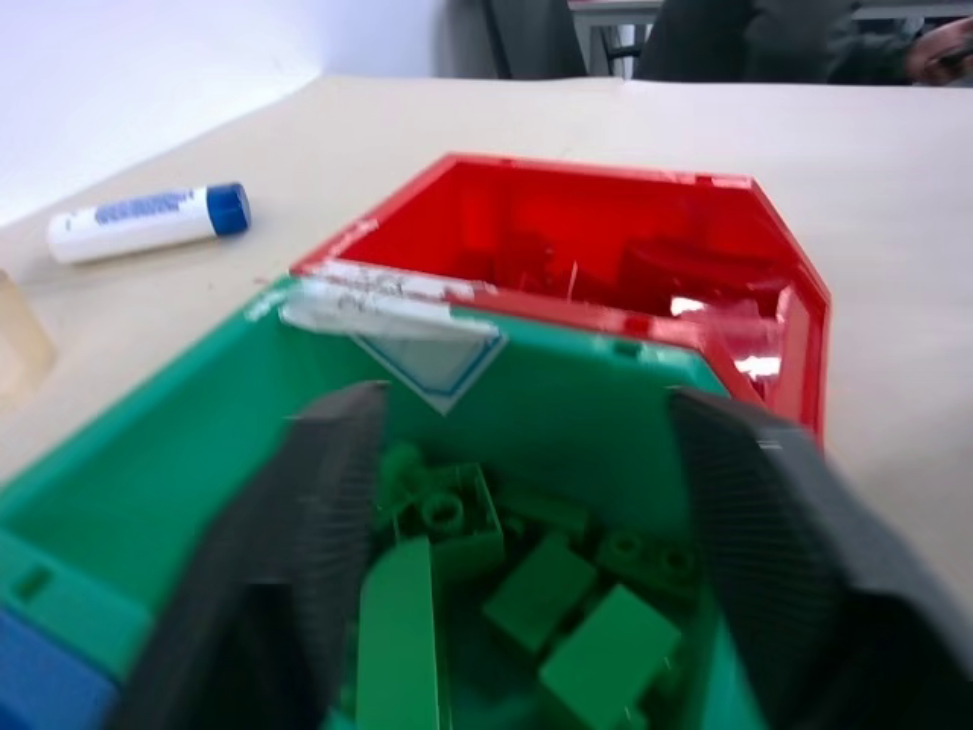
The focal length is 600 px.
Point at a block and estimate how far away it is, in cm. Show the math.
Location: (596, 677)
Edge pixels: (566, 639), (642, 697)
Size in the image = sqrt((642 - 566)^2 + (697 - 639)^2) = 96 px
Real size: about 2.1 cm
Depth = focal length * real size / size in the image = 600 * 2.1 / 96 = 13.1 cm
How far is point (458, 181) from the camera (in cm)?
29.1
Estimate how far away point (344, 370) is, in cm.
21.2
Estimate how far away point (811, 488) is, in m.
0.066
